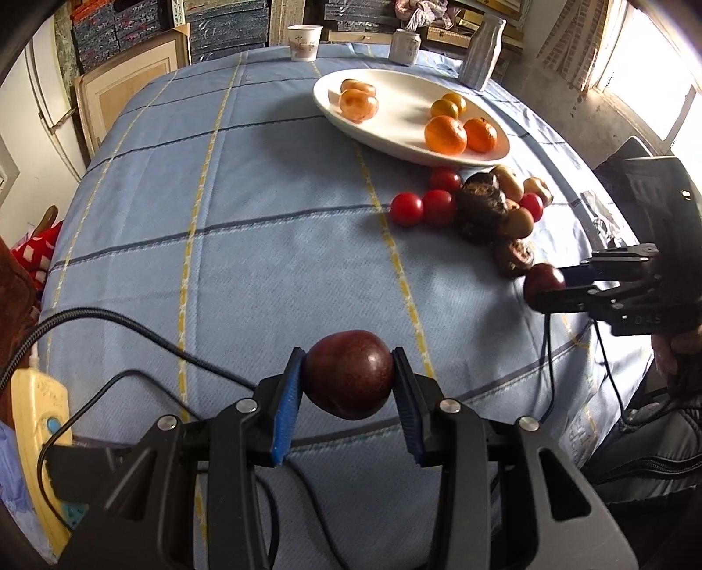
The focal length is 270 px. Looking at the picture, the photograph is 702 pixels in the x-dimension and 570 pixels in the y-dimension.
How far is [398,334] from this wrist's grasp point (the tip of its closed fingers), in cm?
5.4

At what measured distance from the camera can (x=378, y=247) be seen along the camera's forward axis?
202 millimetres

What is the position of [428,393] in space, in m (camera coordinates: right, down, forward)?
(0.027, 0.035, 0.084)

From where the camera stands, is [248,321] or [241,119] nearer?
[248,321]

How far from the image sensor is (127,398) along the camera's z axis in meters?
0.127

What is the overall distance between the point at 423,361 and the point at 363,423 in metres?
0.055

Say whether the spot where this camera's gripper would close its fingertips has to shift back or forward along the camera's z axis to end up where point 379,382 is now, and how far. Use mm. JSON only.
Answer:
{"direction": "back", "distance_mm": 32}

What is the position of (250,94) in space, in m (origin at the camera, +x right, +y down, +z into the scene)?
(-0.146, -0.295, 0.312)

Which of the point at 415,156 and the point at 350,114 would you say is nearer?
the point at 415,156

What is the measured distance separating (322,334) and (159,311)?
11.9 centimetres

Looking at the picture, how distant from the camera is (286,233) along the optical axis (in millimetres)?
199

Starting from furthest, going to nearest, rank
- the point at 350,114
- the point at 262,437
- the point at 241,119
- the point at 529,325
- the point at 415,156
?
the point at 241,119, the point at 350,114, the point at 415,156, the point at 529,325, the point at 262,437

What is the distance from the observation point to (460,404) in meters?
0.074

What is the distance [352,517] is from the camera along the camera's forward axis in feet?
0.377

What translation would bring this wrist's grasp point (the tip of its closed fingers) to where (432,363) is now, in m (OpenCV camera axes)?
(0.056, 0.014, 0.035)

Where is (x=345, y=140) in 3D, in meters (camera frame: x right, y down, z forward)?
(-0.001, -0.163, 0.264)

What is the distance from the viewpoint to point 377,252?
0.200m

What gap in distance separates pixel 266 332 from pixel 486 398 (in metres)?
0.154

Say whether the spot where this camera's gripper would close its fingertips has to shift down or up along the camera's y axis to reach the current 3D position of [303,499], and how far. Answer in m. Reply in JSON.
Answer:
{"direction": "down", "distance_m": 0.085}

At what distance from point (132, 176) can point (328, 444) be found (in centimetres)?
32.6

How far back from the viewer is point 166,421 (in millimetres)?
60

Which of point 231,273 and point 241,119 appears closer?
point 231,273

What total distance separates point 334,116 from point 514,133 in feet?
1.183

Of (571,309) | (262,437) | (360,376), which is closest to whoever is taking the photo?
(262,437)

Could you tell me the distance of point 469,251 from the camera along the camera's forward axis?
0.211 metres

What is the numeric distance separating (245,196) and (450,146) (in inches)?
8.01

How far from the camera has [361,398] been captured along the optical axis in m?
0.096
